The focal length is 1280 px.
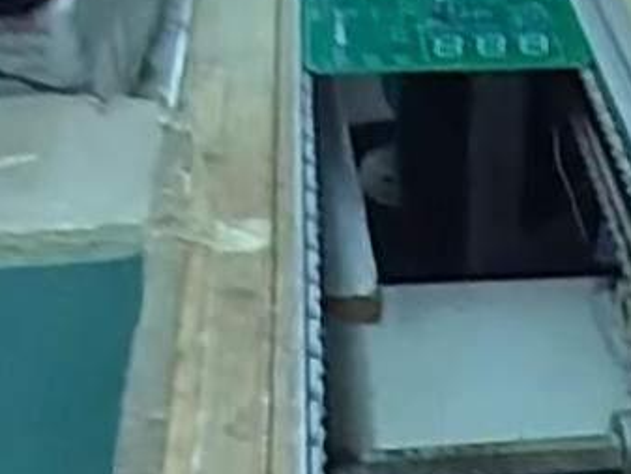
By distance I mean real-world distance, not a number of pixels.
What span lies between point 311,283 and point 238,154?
0.248 ft

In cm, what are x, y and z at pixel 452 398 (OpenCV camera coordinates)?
(5.8, 6.9, 54.6)

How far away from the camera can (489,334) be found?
56.4 cm

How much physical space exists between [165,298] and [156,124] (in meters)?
0.110

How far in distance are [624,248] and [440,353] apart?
107 mm

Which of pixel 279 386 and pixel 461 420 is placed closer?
pixel 279 386

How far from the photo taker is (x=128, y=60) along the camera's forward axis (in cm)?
63.0

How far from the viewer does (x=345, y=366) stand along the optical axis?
21.99 inches

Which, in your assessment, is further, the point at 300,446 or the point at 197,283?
the point at 197,283

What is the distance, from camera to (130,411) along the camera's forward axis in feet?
1.151

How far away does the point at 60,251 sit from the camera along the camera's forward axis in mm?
419

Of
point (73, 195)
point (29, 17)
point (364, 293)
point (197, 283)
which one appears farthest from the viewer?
point (364, 293)

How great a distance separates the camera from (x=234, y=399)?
0.356 m

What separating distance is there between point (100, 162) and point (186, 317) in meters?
0.100

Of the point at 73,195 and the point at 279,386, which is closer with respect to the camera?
the point at 279,386

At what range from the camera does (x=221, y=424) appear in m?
0.348

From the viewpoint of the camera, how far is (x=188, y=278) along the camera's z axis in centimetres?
40.4

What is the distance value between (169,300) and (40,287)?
42 millimetres

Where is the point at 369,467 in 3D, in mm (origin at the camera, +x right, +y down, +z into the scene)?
(19, 80, 442)

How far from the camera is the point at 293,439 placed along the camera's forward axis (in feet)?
1.151

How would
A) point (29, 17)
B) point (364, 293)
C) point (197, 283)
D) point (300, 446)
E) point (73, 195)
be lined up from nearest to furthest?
1. point (300, 446)
2. point (197, 283)
3. point (73, 195)
4. point (29, 17)
5. point (364, 293)

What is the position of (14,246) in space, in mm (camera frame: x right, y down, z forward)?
(-95, 3, 427)

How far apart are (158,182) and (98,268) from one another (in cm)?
5.4
